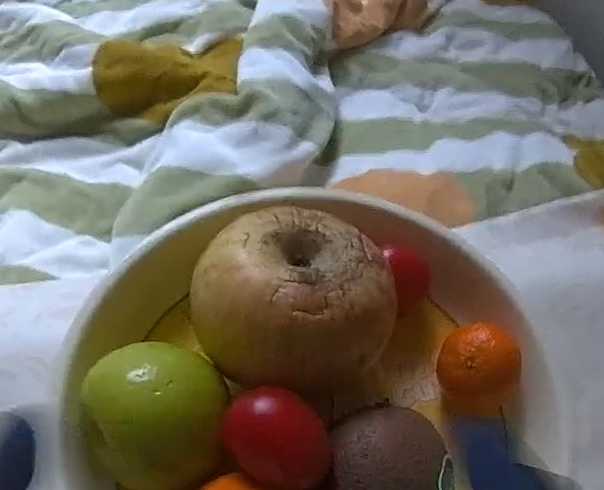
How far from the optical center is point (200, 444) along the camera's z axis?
146 mm

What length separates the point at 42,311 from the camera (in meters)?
0.217

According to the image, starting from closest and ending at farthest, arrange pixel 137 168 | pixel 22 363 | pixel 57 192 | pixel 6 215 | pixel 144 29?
pixel 22 363 < pixel 6 215 < pixel 57 192 < pixel 137 168 < pixel 144 29

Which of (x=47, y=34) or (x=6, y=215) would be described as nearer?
(x=6, y=215)

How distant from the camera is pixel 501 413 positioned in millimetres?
200

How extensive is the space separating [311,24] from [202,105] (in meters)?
0.213

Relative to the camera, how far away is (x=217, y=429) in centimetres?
14.9

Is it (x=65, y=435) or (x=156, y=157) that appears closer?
(x=65, y=435)

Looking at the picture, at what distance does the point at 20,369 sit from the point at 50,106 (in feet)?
1.344

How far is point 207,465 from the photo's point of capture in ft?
0.483

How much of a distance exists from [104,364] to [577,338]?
22.9 cm

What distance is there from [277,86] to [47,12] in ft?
1.212

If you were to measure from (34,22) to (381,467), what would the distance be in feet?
2.236

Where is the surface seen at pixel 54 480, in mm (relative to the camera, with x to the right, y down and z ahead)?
(-80, 77, 142)

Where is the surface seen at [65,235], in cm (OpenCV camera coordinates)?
(-21.4, -1.0, 43.2)

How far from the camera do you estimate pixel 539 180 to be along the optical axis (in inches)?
19.50

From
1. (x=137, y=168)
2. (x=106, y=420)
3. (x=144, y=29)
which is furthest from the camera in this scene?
(x=144, y=29)

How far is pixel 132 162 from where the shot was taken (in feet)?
1.659

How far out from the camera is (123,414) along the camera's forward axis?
0.463ft

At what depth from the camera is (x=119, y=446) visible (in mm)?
141

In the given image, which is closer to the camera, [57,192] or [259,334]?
[259,334]

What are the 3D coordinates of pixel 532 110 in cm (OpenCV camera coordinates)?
(32.3, -18.9, 64.8)

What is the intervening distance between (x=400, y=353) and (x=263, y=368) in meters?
0.083
